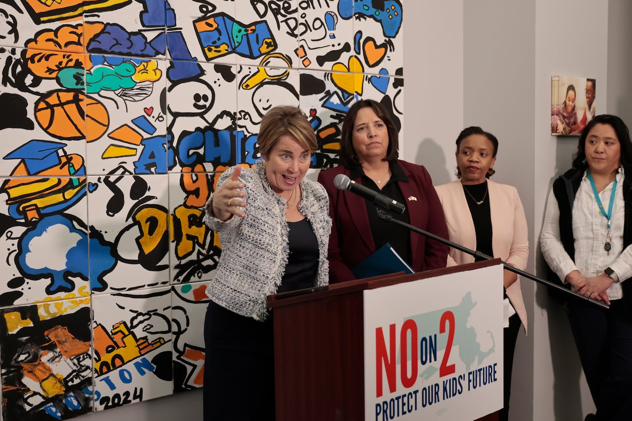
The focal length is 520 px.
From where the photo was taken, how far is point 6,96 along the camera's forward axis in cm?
197

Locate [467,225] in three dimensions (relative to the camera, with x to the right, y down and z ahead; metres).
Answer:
(0.79, 0.08, 2.72)

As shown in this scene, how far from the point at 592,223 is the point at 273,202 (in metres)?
1.93

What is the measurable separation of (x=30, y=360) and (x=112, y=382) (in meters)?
0.36

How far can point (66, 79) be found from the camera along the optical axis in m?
2.08

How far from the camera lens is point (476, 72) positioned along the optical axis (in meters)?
3.33

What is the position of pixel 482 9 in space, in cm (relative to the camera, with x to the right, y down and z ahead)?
(105, -127, 326)

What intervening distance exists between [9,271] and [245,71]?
134 cm

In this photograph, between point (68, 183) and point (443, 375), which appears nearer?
point (443, 375)

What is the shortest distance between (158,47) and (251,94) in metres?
0.48

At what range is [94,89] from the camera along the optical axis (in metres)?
2.14

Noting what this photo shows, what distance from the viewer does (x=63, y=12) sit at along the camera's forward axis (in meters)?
2.06

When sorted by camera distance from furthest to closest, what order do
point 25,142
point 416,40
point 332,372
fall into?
point 416,40, point 25,142, point 332,372

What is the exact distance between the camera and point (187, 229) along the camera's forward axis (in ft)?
7.89

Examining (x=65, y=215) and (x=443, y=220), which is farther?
(x=443, y=220)

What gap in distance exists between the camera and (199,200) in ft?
7.96

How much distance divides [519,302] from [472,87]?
1408mm

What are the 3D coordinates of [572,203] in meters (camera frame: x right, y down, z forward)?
(1.46, -0.04, 2.94)

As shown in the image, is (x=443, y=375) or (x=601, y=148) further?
(x=601, y=148)

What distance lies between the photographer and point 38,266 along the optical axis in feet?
6.76

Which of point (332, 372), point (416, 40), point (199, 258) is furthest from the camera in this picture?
point (416, 40)

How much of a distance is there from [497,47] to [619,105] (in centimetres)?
122

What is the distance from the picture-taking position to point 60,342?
213 cm
